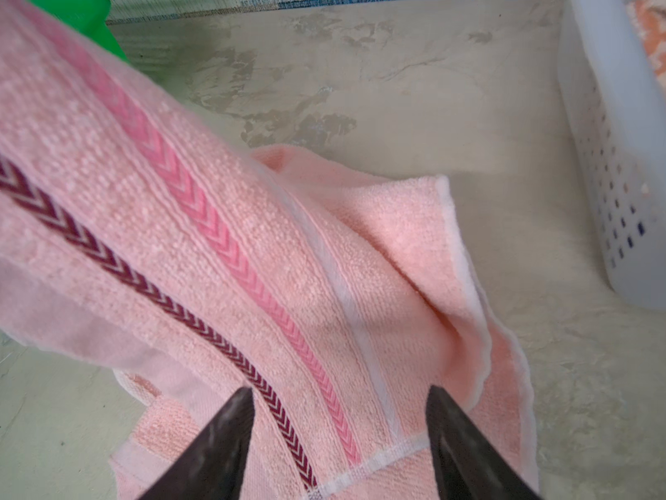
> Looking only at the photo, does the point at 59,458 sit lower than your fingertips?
yes
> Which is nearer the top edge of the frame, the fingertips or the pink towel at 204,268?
the pink towel at 204,268
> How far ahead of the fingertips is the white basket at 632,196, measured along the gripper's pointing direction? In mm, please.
about 67 mm
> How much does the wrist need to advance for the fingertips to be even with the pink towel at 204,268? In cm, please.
about 2.9 cm
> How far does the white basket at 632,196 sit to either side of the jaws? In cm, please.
right by 14.2 cm
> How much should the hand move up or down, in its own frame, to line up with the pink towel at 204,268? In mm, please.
up by 34 mm
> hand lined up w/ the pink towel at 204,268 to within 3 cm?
no
